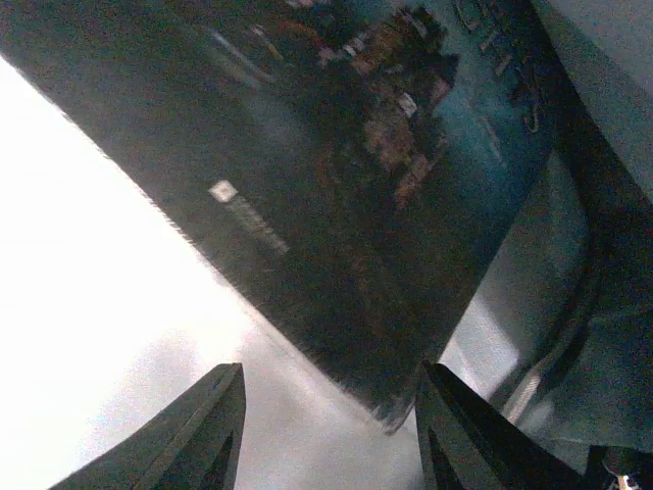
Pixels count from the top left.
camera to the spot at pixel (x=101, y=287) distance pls 11.9 centimeters.
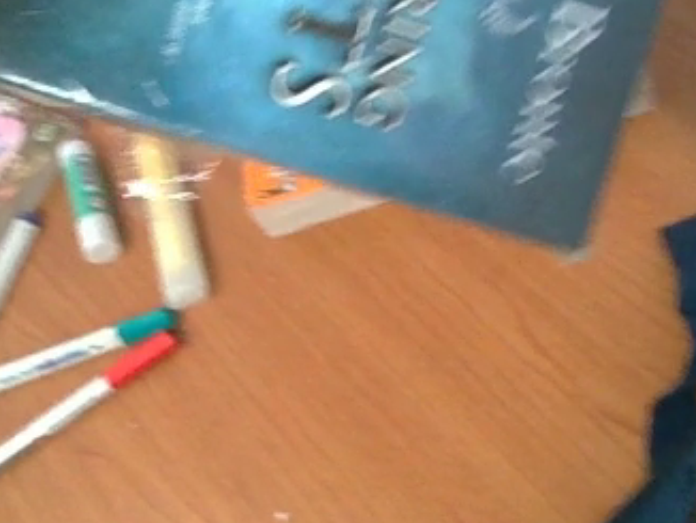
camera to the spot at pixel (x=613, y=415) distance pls 35.0 centimeters.
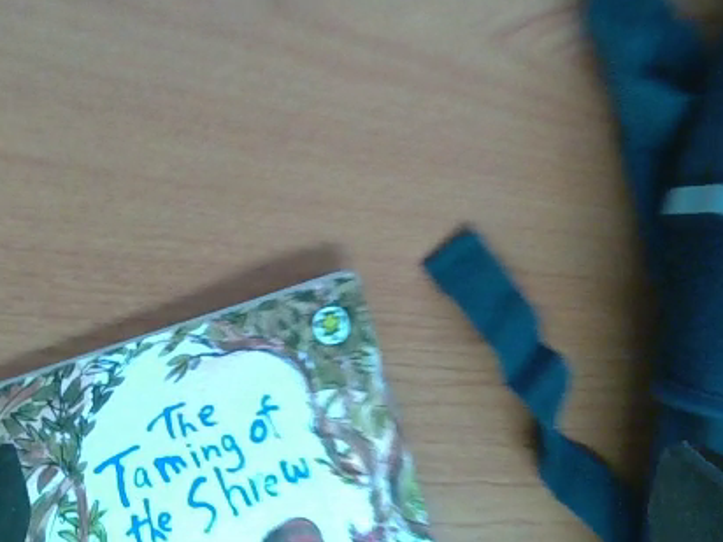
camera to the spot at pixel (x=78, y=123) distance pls 20.7 centimeters.
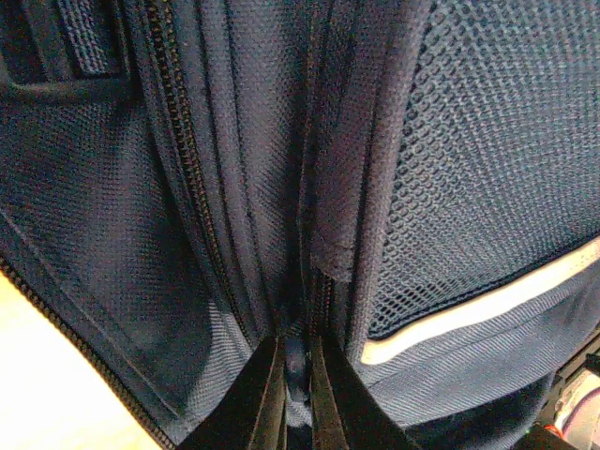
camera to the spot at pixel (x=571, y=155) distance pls 9.2 centimeters.
